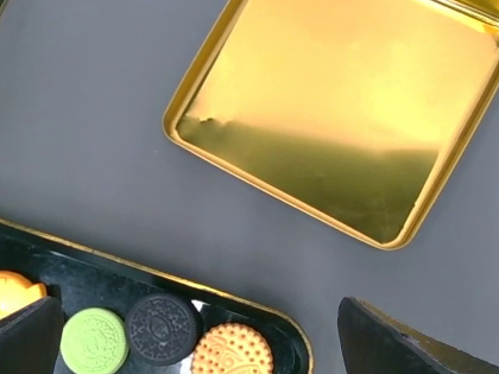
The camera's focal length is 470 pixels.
To be in line with the green disc at (93, 347), the fingertips should slide 7 cm to the left.
Along the tool axis, the green disc at (93, 347) sits beyond the tool tip by 6 cm.
The round orange cookie at (232, 365) lies ahead of the gripper tips, along the gripper axis, by 4 cm.
